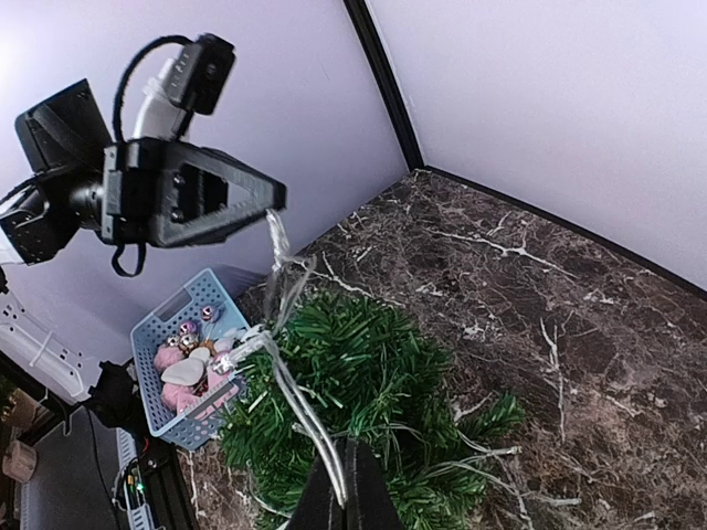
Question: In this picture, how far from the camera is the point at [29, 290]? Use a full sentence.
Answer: The z-distance from the camera to the point at [29, 290] is 21.9 in.

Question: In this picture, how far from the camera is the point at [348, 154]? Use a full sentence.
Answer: The z-distance from the camera to the point at [348, 154] is 31.0 in.

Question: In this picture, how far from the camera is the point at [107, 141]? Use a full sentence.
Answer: The z-distance from the camera to the point at [107, 141] is 9.4 in.

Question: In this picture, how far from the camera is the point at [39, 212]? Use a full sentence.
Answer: The z-distance from the camera to the point at [39, 212] is 9.4 in.

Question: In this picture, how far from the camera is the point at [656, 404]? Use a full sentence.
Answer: The z-distance from the camera to the point at [656, 404] is 11.8 in.

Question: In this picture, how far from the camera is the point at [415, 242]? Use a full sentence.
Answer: The z-distance from the camera to the point at [415, 242] is 25.6 in.

